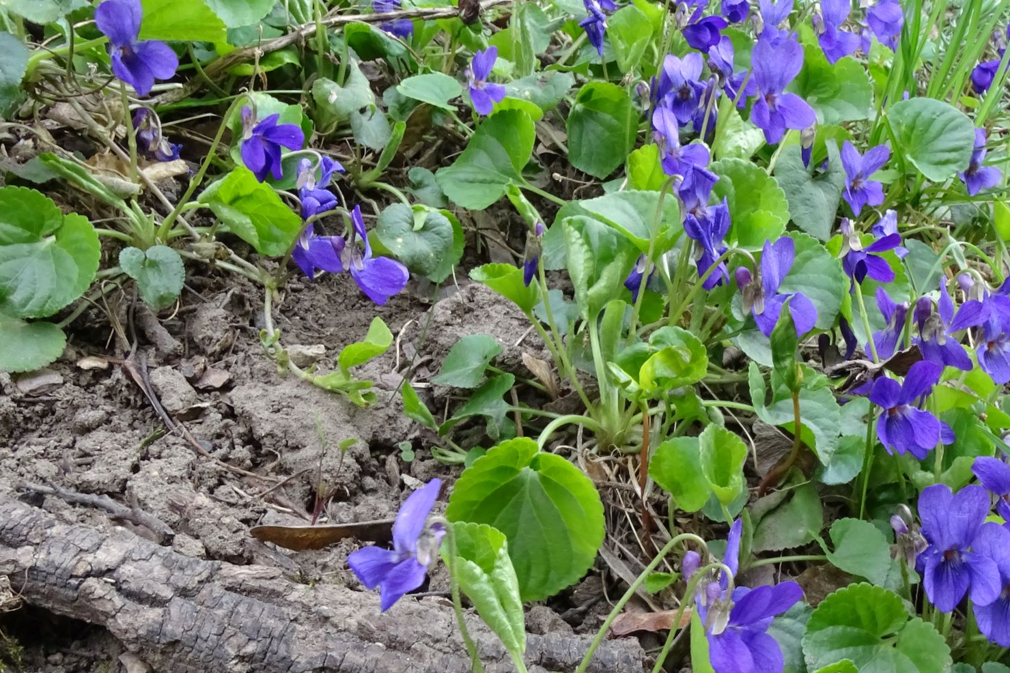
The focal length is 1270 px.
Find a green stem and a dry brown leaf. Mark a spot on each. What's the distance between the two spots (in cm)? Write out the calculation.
Green stem: pixel (617, 609), depth ≈ 19.3 cm
Dry brown leaf: pixel (321, 534), depth ≈ 24.1 cm
Difference in the image plane ≈ 5.8 cm
Depth difference = 24.1 - 19.3 = 4.8 cm
Distance = √(difference in the image plane² + depth difference²) = √(5.8² + 4.8²) = 7.5 cm
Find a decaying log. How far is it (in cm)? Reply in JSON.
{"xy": [385, 671], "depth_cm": 20.9}
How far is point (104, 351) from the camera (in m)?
0.28
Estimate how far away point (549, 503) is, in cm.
22.7
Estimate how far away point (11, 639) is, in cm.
21.4
